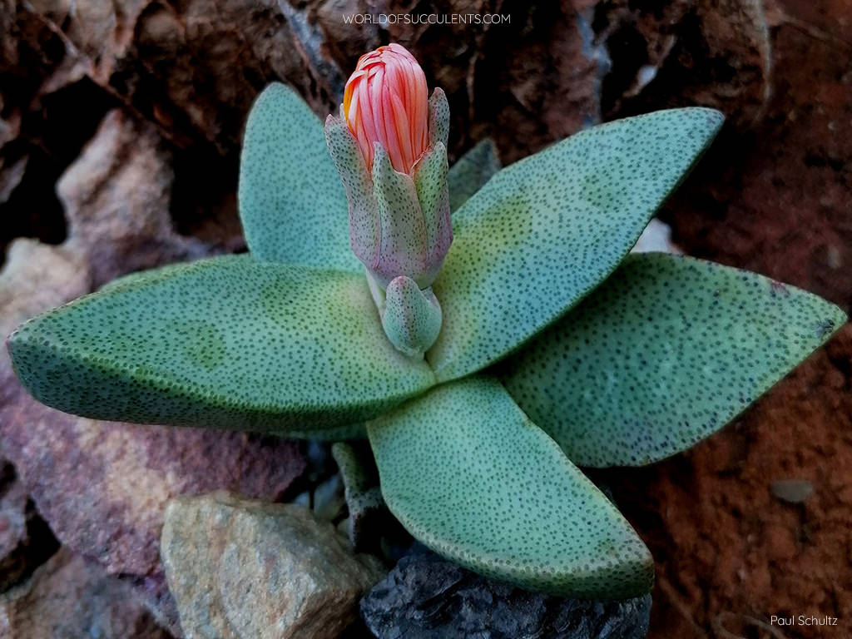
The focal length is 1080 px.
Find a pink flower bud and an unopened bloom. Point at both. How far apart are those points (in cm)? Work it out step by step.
Pink flower bud: at (389, 106), depth ≈ 11.7 cm
Unopened bloom: at (393, 167), depth ≈ 12.2 cm
Difference across the image ≈ 0.6 cm
Depth difference = 12.2 - 11.7 = 0.5 cm
Distance = √(difference across the image² + depth difference²) = √(0.6² + 0.5²) = 0.8 cm
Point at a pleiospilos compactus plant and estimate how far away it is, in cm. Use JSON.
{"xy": [444, 324], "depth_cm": 13.4}
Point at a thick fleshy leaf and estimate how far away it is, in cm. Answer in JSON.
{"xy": [220, 351], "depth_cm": 11.9}
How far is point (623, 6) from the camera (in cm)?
14.2
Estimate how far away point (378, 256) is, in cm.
12.8
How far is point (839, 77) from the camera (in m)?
0.151
